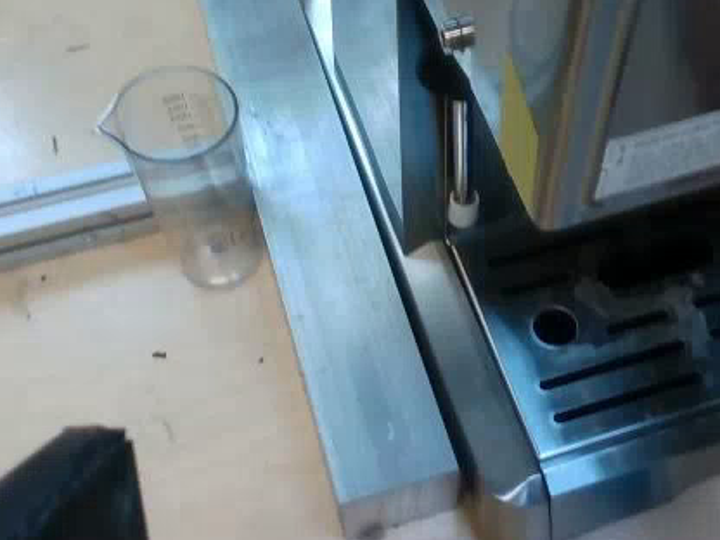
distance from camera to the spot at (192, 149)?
48.5 cm

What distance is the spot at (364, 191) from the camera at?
49.2 cm

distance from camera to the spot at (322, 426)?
43.3 cm

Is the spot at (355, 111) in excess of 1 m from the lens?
Nope

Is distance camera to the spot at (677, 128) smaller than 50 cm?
Yep

